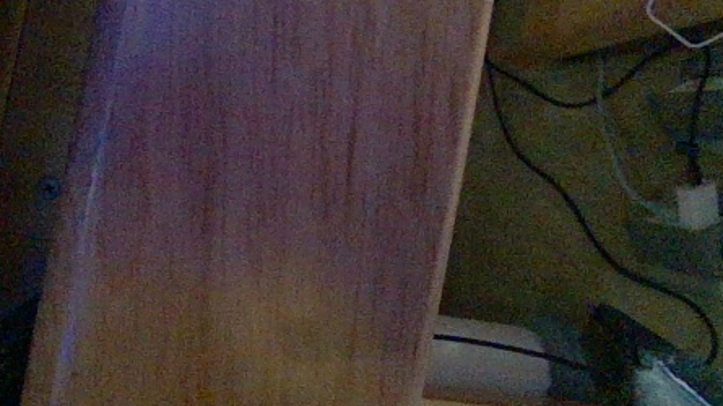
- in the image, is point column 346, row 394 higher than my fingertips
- No.
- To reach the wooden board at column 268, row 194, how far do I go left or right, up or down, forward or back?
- Left: 0.3in, then up: 1.2in, then back: 0.5in.
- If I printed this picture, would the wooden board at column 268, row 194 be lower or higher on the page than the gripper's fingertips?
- Higher.
